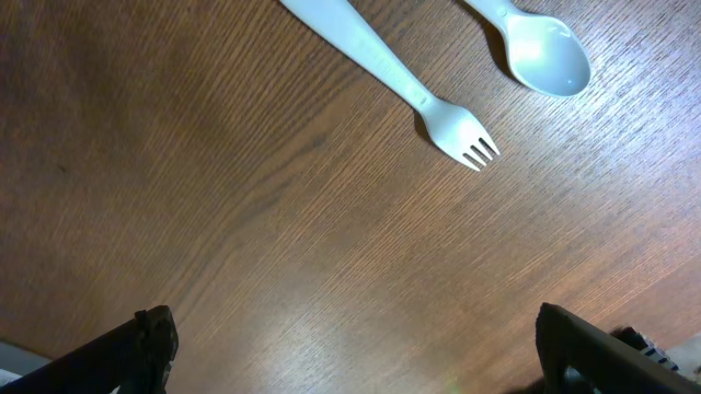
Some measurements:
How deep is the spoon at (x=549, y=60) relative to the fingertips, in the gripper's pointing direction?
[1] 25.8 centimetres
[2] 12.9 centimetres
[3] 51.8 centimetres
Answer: [2]
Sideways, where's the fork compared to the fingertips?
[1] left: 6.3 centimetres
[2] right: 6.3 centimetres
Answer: [2]
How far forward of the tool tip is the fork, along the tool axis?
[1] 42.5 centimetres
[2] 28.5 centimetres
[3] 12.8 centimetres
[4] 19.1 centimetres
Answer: [3]
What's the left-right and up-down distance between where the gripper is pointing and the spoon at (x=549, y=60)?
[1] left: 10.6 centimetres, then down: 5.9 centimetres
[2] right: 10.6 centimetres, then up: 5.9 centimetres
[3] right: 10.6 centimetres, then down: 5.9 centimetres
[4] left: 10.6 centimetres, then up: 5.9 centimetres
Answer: [2]
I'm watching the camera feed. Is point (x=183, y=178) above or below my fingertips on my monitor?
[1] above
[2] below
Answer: [1]
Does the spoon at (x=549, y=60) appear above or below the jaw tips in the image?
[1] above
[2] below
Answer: [1]
